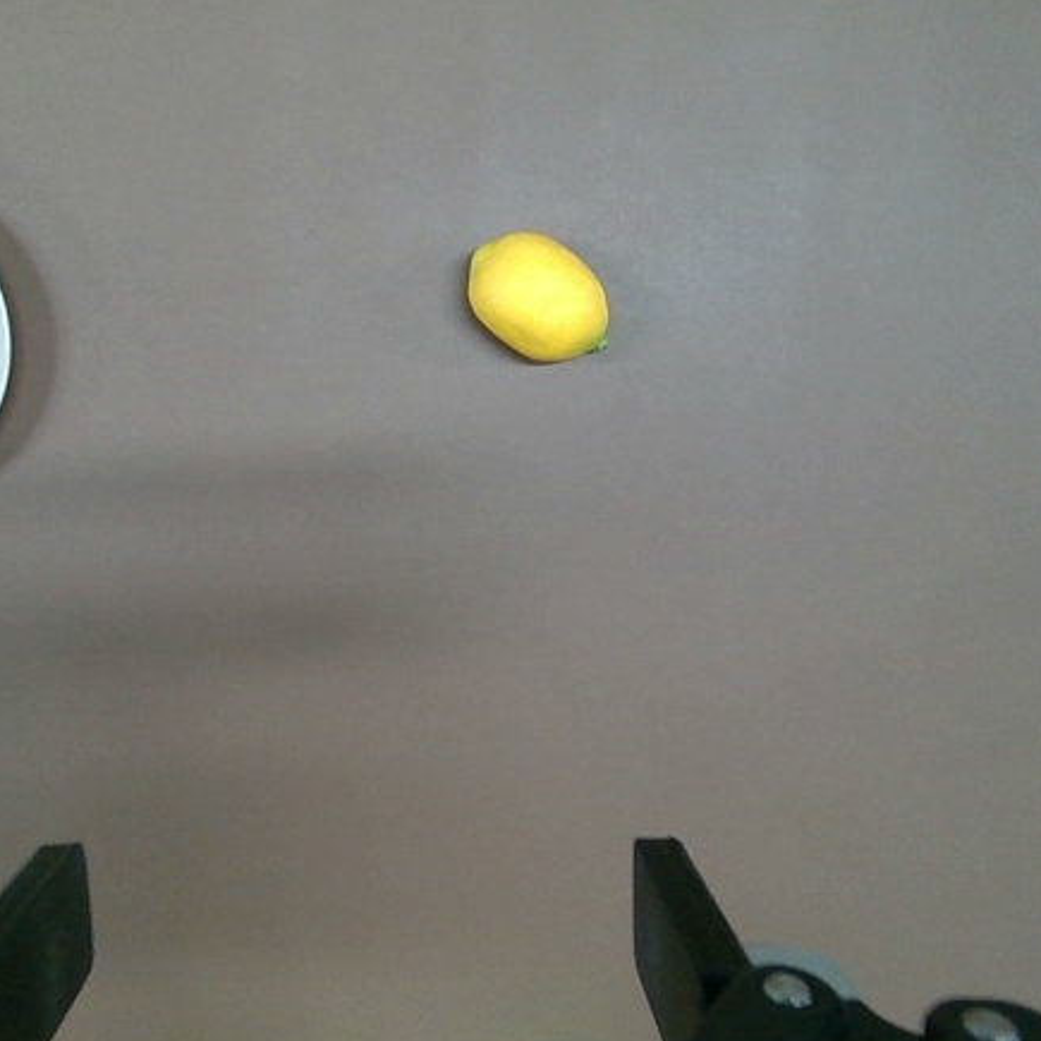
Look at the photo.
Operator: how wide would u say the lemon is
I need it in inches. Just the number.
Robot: 3.0
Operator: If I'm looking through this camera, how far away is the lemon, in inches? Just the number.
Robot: 19.9
